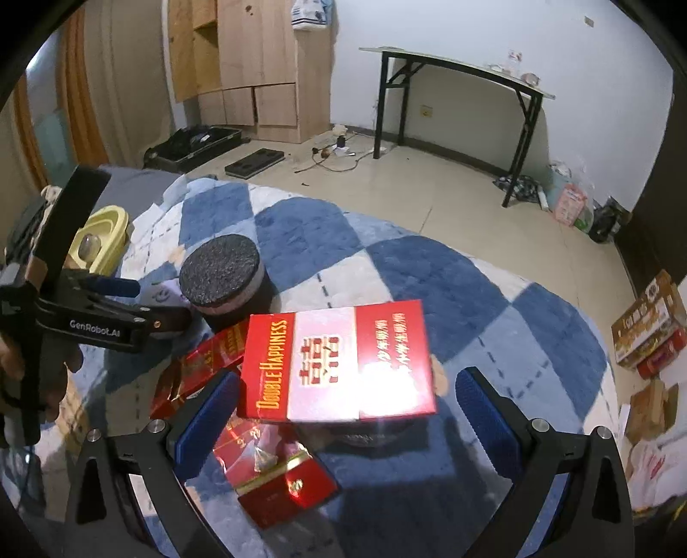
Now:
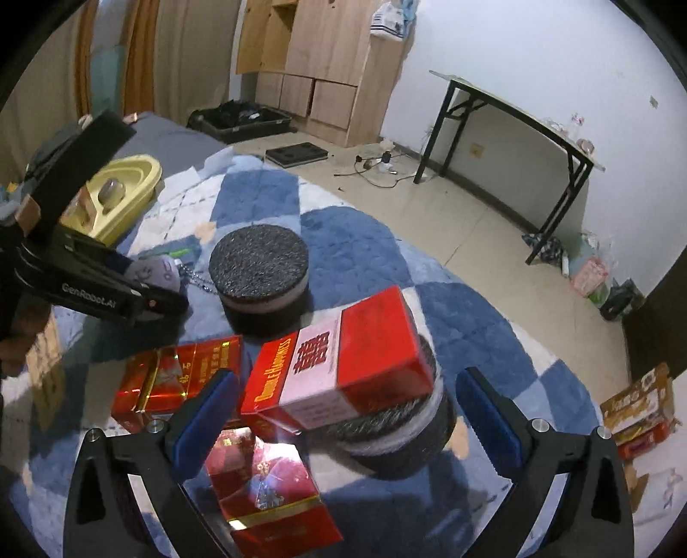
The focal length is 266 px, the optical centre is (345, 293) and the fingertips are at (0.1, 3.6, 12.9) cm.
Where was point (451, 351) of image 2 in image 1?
[410, 297]
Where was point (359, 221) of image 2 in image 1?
[306, 206]
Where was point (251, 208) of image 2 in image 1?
[211, 224]
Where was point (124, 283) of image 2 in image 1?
[128, 312]
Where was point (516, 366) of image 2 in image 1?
[483, 298]
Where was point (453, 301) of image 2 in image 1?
[406, 252]
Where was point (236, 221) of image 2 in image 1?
[201, 239]
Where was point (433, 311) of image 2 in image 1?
[385, 265]
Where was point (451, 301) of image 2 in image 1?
[404, 252]
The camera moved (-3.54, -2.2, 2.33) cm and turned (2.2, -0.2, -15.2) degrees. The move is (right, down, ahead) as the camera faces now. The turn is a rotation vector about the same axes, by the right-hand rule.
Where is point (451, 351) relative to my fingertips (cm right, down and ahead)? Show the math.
In image 1: (410, 297)
Lens distortion: too large to triangulate
Depth by eye: about 21.3 cm
Right of the camera: about 9.2 cm
Down from the camera: about 5.0 cm
From the fingertips = (right, down, depth) - fingertips = (9.2, 5.0, 21.3) - (0.1, 3.6, 12.9) = (9.1, 1.4, 8.4) cm
Would closing now pinch that exact spot? no
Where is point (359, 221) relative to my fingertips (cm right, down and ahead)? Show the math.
In image 1: (306, 206)
Lens distortion: small
Corrected for the turn = (306, 206) rotated by (-2.2, 0.2, 15.2) degrees = (330, 210)
Parallax in x = 330 - 359 = -29 px
Pixels from centre = 330 - 345 = -15 px
Depth = (focal length * move right - pixels from centre * move ahead) / parallax = (266 * (-3.54) - (-15) * 2.33) / (-29) = (-941.64 - (-34.95)) / (-29) = -906.69 / (-29) = 31.3 cm
Right of the camera: about 1.6 cm
Down from the camera: about -8.7 cm
From the fingertips = (right, down, depth) - fingertips = (1.6, -8.7, 31.3) - (0.1, 3.6, 12.9) = (1.5, -12.3, 18.4) cm
Would closing now pinch that exact spot? no
